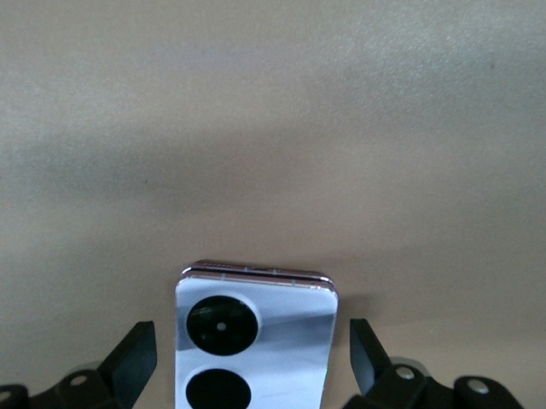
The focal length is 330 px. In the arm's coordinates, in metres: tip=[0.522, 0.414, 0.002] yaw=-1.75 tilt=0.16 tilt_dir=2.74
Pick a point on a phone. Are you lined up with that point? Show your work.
Phone: pixel (254, 325)
Going straight down, the gripper lands at: (253, 325)
Offset right in the picture ≈ 0.002 m
Offset up in the picture ≈ 0.015 m
Picture right, in the arm's axes = (cos(yaw), sin(yaw)) = (cos(-1.75), sin(-1.75)) = (-0.178, -0.984)
Picture up, in the arm's axes = (-sin(yaw), cos(yaw)) = (0.984, -0.178)
Move = offset right × picture right + offset up × picture up = 0.002 × (-0.178, -0.984) + 0.015 × (0.984, -0.178) = (0.014, -0.005) m
Goal = tip + move = (0.522, 0.414) + (0.014, -0.005) = (0.536, 0.409) m
Length of the move = √(0.014² + (-0.005)²) = 0.015 m
Lined up (within 0.02 m)? 0.015 < 0.02, so yes
